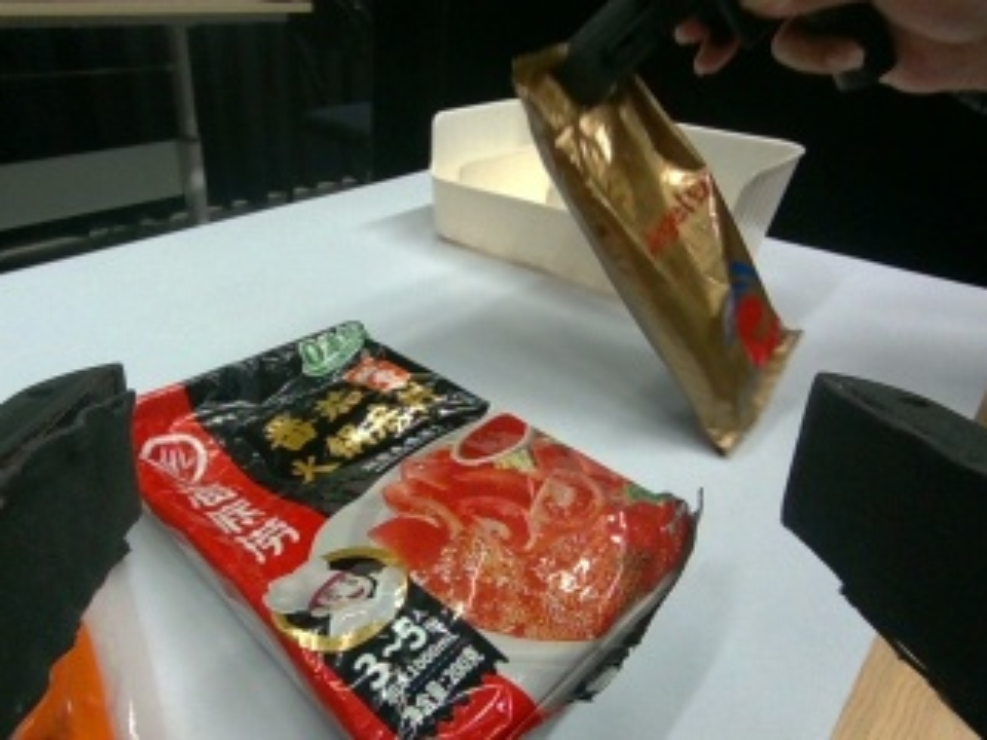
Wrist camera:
If the red-and-black hotpot seasoning pack near (448, 562) were nudged slightly to the left from the camera's view, would the red-and-black hotpot seasoning pack near (448, 562) and the gold packet near (630, 177) end up closer together or further apart?
(A) further apart
(B) closer together
A
If this photo were flipped upside down, would the gold packet near (630, 177) appear above the red-and-black hotpot seasoning pack near (448, 562)?
(A) no
(B) yes
A
Which has less clearance from the photo's top edge, the gold packet near (630, 177) or the red-and-black hotpot seasoning pack near (448, 562)?
(A) the red-and-black hotpot seasoning pack
(B) the gold packet
B
To push the gold packet near (630, 177) away from the red-and-black hotpot seasoning pack near (448, 562), should I put my hand on the left or right side of the gold packet near (630, 177), as seen from the camera?
(A) left
(B) right
A
